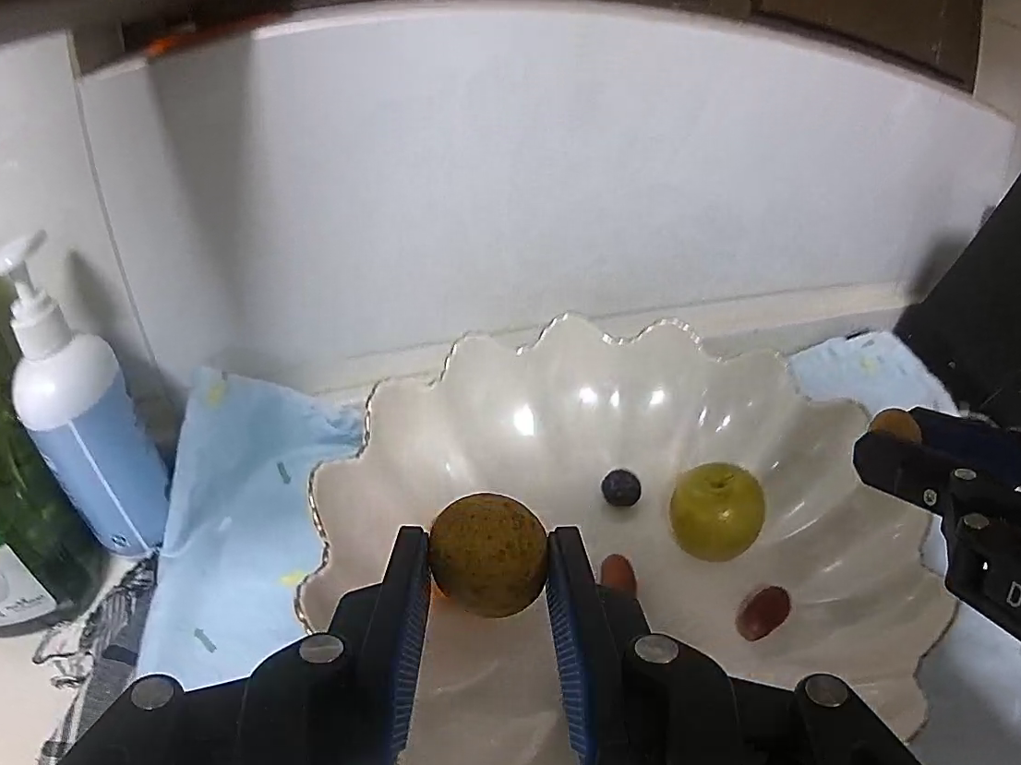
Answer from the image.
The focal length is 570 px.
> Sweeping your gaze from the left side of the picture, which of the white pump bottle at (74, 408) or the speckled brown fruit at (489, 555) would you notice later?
the speckled brown fruit
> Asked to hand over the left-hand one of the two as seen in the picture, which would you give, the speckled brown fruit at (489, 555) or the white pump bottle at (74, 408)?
the white pump bottle
